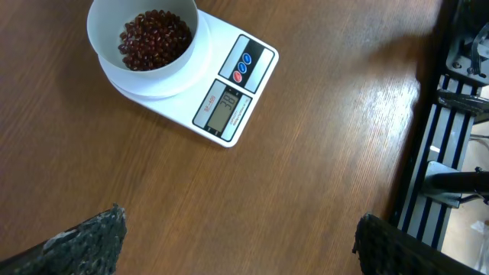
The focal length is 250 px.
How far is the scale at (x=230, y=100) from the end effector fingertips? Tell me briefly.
I estimate 24.6 cm.
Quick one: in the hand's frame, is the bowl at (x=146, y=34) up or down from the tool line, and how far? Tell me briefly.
Offset is 5.3 cm up.
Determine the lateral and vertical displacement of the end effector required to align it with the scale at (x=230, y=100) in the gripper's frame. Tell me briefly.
Move 1.9 cm left and 2.7 cm down.
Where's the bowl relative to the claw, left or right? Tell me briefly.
The bowl? left.
